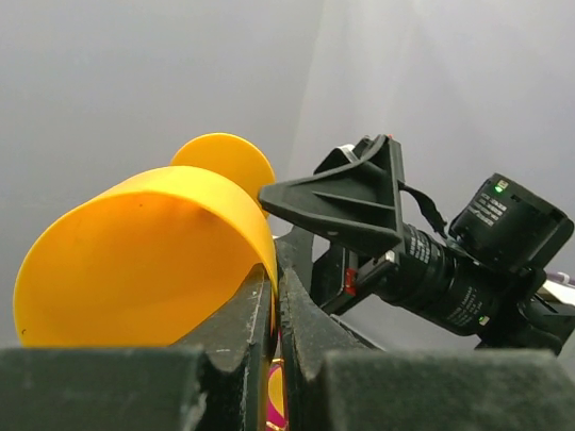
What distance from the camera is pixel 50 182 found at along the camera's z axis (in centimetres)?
69.5

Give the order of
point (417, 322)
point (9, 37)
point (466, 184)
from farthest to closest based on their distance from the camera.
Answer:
point (417, 322) > point (466, 184) > point (9, 37)

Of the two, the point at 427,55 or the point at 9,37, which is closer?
the point at 9,37

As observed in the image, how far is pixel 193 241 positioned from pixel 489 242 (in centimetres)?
21.4

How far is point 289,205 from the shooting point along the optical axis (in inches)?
8.61

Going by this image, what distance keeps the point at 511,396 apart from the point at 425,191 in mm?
885

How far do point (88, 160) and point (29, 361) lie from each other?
778mm

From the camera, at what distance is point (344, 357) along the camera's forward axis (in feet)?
0.108

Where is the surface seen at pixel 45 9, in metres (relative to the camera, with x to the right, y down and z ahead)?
(-0.350, -0.299, 0.593)

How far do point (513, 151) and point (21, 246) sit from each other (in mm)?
871

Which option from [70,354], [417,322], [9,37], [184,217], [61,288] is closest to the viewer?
[70,354]

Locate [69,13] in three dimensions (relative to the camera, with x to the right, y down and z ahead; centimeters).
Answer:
(-32.6, -30.3, 61.6)

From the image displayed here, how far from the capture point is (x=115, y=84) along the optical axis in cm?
70.8

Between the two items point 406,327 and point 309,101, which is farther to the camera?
point 309,101

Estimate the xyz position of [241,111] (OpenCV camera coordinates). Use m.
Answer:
(-0.104, -0.233, 0.934)

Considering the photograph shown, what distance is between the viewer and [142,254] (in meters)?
0.170

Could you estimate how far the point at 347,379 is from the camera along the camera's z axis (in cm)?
3.2

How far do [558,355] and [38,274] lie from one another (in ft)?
1.216

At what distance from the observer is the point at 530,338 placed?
1.015ft

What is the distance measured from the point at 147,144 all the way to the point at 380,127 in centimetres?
48.9

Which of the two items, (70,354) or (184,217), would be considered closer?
(70,354)

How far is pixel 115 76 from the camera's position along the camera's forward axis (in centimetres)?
70.3

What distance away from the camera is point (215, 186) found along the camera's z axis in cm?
14.7
